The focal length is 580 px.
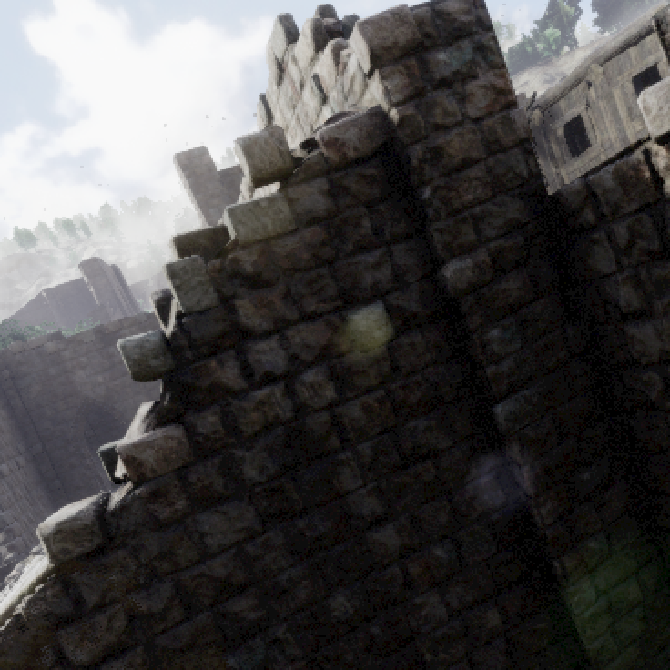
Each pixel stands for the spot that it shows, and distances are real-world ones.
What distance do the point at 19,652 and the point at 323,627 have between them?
2.44 m

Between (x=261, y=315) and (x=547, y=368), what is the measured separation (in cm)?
282

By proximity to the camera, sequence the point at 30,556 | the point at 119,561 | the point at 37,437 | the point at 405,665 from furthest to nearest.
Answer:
the point at 37,437, the point at 30,556, the point at 405,665, the point at 119,561

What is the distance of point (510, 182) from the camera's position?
5.67 meters

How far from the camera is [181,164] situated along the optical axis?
24901mm

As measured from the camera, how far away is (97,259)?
4801 centimetres

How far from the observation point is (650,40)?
1336 centimetres

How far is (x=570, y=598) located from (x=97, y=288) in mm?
47280

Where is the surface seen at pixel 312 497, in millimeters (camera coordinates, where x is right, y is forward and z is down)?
(-191, 5407, 1537)

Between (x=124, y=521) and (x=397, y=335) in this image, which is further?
(x=397, y=335)

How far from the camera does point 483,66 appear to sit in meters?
5.69

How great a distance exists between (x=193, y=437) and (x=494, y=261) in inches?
127

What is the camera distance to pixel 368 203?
5.69 metres

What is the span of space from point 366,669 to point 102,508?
2846 mm

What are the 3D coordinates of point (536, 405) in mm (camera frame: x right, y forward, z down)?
(2016, 5538, 702)

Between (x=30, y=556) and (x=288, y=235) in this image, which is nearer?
(x=288, y=235)

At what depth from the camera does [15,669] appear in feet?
15.8

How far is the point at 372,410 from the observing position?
18.3ft

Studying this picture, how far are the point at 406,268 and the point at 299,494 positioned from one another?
2.38 meters

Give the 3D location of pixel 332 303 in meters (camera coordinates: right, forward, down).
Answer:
(0.01, 5.56, -0.27)

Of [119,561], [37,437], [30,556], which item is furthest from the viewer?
[37,437]

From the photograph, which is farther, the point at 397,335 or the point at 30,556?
the point at 30,556

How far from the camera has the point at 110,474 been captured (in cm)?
559
